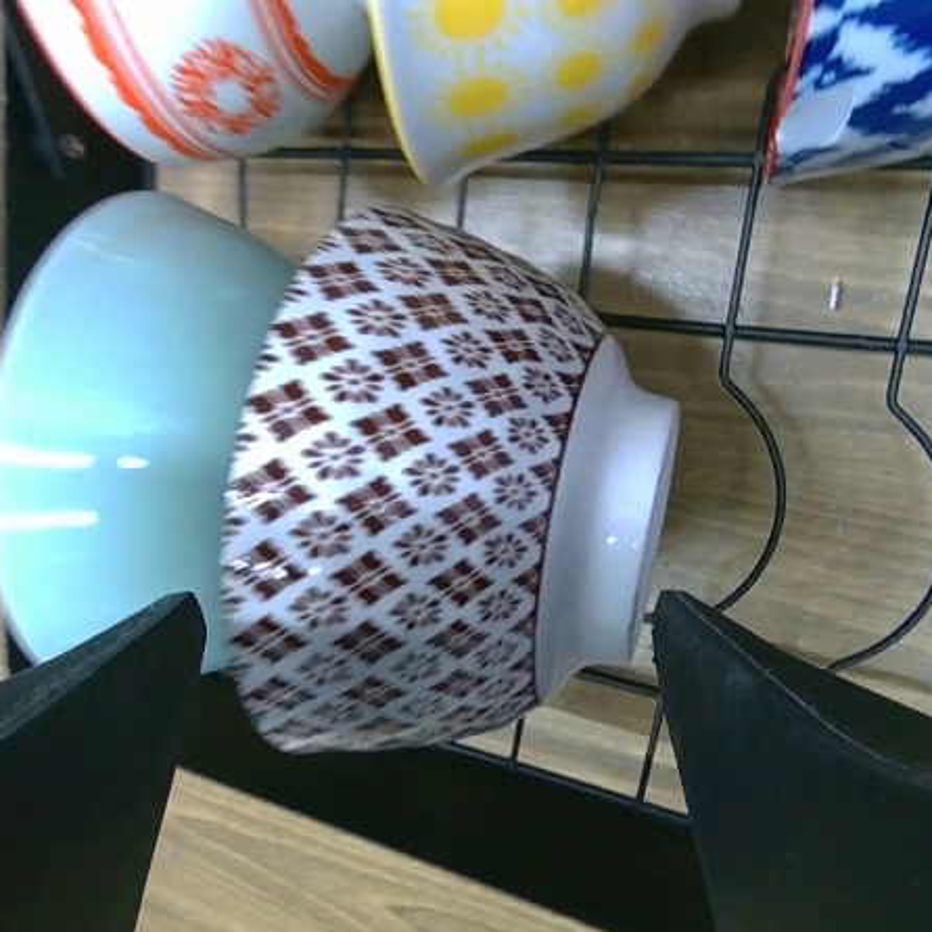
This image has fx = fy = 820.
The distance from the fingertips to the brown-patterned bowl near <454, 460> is 3.5 cm.
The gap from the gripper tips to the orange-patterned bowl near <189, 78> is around 11.6 cm.
